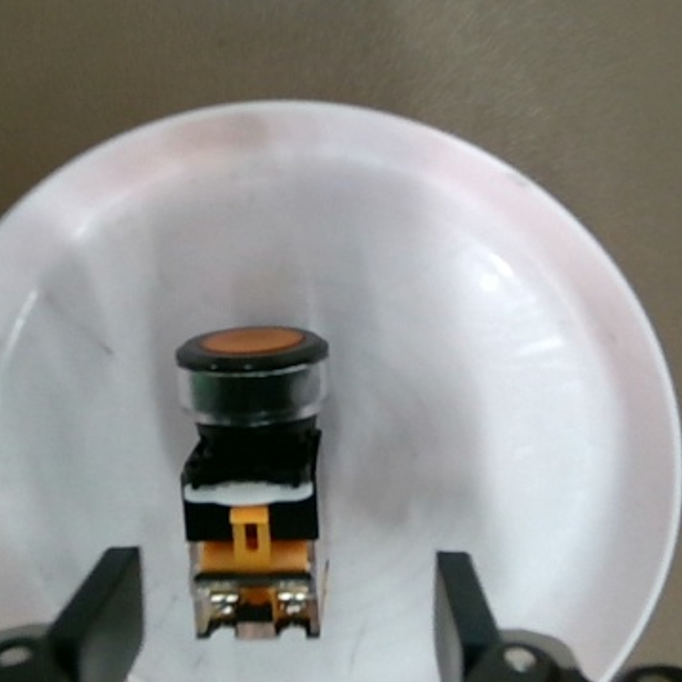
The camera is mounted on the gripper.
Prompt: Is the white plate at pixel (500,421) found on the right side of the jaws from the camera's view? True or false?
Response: True

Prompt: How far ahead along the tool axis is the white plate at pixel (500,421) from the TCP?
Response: Approximately 1.0 inches.

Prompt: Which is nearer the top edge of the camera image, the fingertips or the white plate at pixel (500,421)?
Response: The white plate at pixel (500,421).

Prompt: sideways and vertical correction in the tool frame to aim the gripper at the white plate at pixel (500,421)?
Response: 2.0 inches right, 1.2 inches up.

